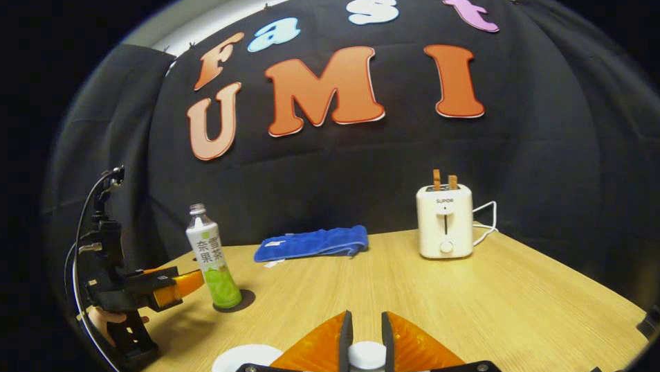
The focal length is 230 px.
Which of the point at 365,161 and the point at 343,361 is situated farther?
the point at 365,161

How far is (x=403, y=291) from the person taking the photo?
1.033 feet

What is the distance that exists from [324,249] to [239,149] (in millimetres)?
503

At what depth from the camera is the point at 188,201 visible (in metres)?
0.827

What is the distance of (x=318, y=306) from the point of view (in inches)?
12.26

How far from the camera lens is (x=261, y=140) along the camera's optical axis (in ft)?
2.368

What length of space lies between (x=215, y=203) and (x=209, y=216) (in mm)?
78

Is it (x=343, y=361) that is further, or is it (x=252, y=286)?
(x=252, y=286)

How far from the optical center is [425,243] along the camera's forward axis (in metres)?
0.436

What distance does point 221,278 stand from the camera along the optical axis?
0.336 m

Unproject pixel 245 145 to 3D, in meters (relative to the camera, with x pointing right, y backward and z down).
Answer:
(-0.305, -0.737, -0.171)

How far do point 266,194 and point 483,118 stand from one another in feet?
2.628

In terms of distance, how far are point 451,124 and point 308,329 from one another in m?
0.708

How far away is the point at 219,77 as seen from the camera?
74.0 cm

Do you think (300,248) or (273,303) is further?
(300,248)

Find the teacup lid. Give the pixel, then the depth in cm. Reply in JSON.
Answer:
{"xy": [367, 355], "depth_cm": 7.9}

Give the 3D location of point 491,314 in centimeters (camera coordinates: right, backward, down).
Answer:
(21.5, -18.2, 19.0)

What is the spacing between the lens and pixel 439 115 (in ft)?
1.943
